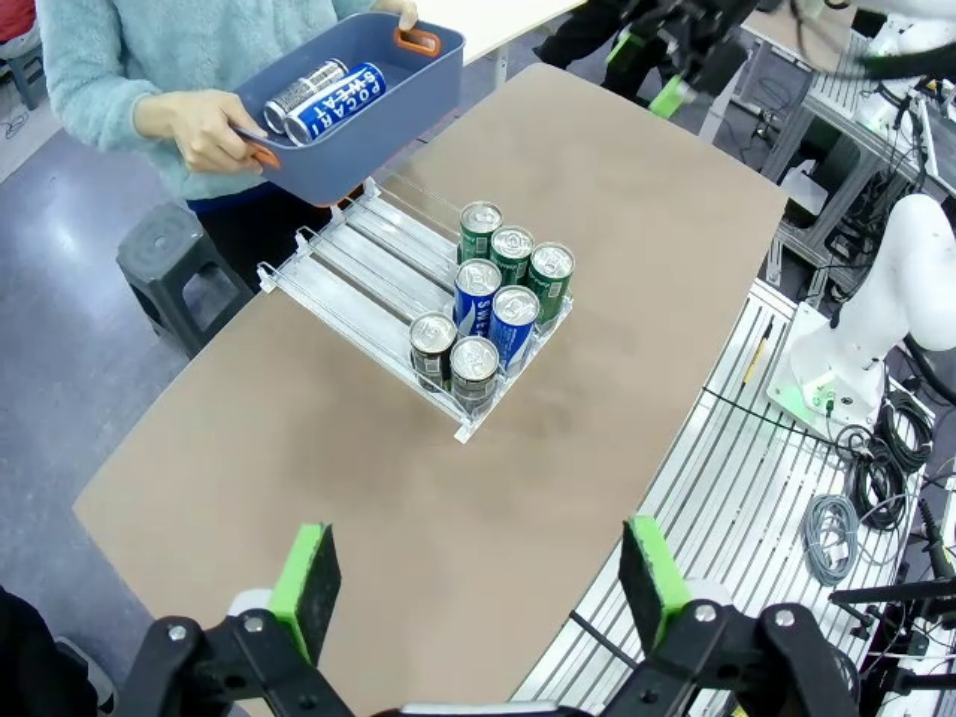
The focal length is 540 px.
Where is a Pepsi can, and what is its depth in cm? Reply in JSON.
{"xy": [516, 306], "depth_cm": 58.4}
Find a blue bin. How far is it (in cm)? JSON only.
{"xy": [436, 51], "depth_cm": 62.5}
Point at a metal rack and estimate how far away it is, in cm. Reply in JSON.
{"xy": [377, 269], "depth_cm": 76.0}
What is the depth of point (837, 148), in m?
1.68
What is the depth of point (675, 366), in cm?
72.2
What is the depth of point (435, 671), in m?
0.54
